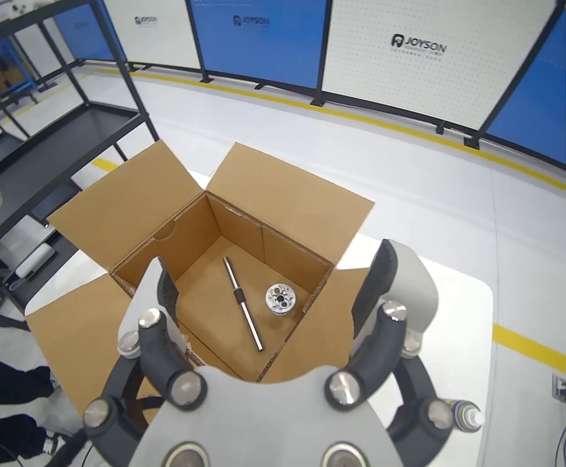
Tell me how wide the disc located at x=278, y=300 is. 0.060 meters
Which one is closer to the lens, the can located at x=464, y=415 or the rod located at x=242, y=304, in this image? the can
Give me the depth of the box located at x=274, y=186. 0.394 meters
